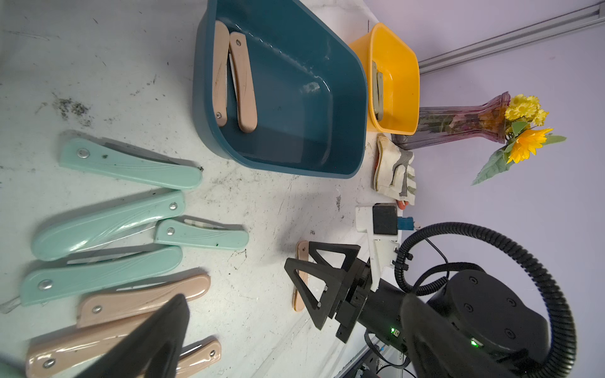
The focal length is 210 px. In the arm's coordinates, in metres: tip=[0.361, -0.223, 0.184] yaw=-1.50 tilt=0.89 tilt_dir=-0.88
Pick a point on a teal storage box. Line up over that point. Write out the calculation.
Teal storage box: at (307, 138)
Spot straight below the gripper: (183, 242)
Gap right in the image ≈ 0.177 m
Gap up in the image ≈ 0.119 m
Image right, in the arm's axes = (cos(yaw), sin(yaw)) = (cos(-1.50), sin(-1.50)) = (0.071, -0.997)
Image up, in the arm's axes = (-sin(yaw), cos(yaw)) = (0.997, 0.071)
Move = gap right · image right + gap up · image up = 0.177 · (0.071, -0.997) + 0.119 · (0.997, 0.071) = (0.131, -0.168) m
Target = tip + move = (0.361, -0.223) + (0.131, -0.168) = (0.492, -0.391) m
Length of the move = √(0.131² + (-0.168)²) = 0.213 m
Already lined up (within 0.02 m)? 0.213 ≥ 0.02, so no
